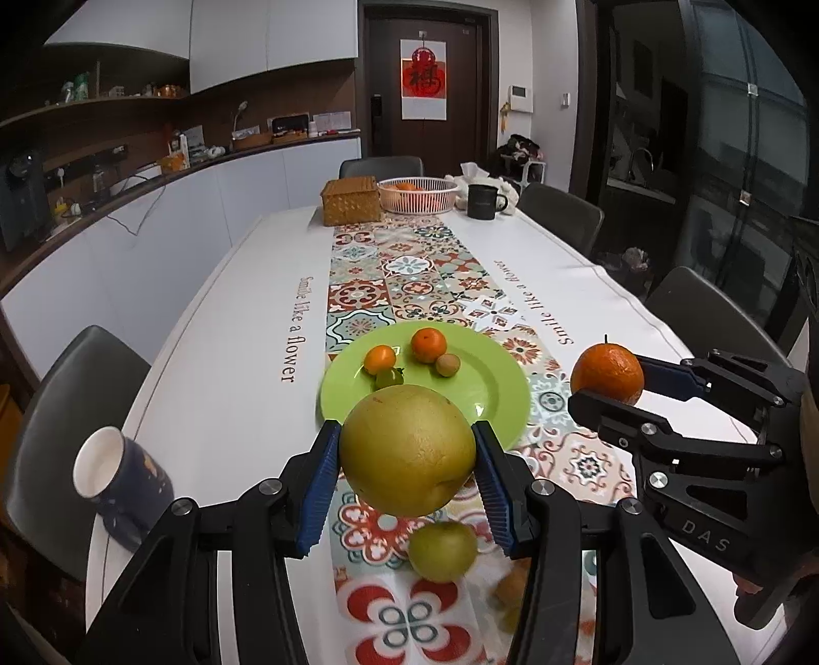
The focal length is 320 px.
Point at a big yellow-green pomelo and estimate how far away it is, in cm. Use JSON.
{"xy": [405, 444], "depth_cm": 8.9}
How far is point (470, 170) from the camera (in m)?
0.903
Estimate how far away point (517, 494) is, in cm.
7.4
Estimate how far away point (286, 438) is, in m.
0.294
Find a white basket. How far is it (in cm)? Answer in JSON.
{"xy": [433, 197], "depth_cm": 81.4}
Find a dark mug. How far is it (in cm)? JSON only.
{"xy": [481, 201], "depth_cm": 79.7}
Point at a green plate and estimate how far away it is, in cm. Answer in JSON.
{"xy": [490, 386], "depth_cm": 33.4}
